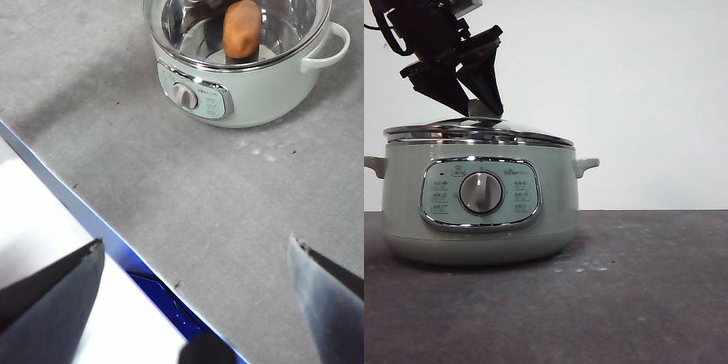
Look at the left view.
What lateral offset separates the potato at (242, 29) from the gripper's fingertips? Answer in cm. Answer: right 5.6cm
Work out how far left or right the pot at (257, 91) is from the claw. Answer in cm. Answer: right 6.9cm
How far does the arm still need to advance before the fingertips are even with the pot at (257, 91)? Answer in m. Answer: about 0.322m
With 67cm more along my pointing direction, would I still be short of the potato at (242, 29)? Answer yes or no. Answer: no
